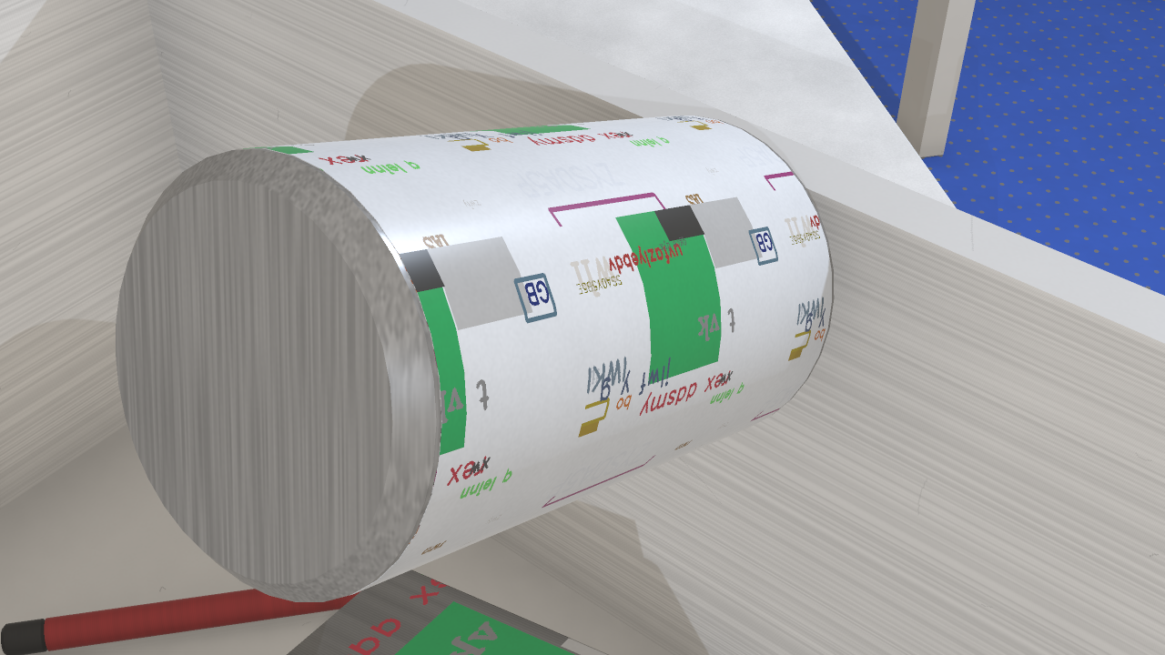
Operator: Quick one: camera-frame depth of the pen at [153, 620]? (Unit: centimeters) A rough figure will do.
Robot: 40 centimetres
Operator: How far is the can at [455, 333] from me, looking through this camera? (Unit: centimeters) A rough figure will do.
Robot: 19 centimetres
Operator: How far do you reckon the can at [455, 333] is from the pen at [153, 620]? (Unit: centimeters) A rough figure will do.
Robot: 24 centimetres
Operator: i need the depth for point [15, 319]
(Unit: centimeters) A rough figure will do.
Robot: 41 centimetres
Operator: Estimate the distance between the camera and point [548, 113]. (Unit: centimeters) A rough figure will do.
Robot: 32 centimetres
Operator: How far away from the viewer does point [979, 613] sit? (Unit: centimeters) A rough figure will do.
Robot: 32 centimetres
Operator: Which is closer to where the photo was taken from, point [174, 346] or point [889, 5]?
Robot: Point [174, 346]
